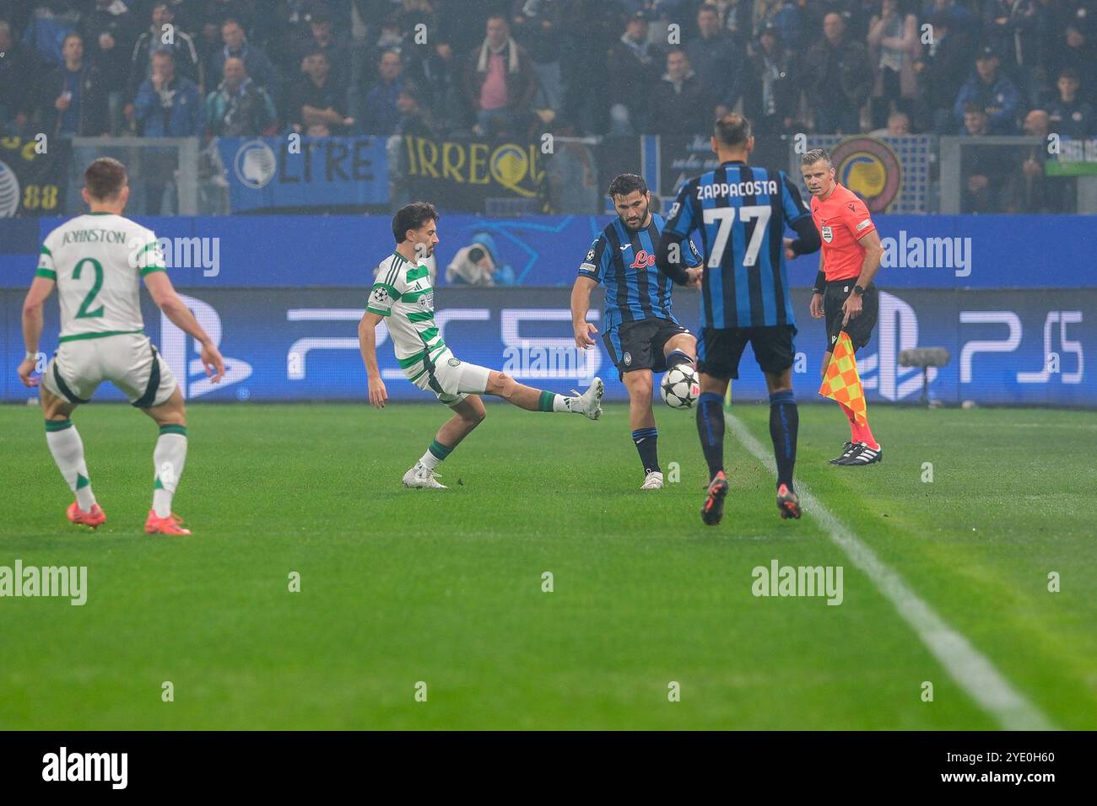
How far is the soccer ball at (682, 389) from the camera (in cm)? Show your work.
Endpoints: (680, 364), (680, 409)
Actual size ≈ 26.8 cm
Apparent size = 409 - 364 = 45 px
Focal length ≈ 1500 px
Depth = focal length · actual size / apparent size = 1500 · 26.8 / 45 = 893.3 cm
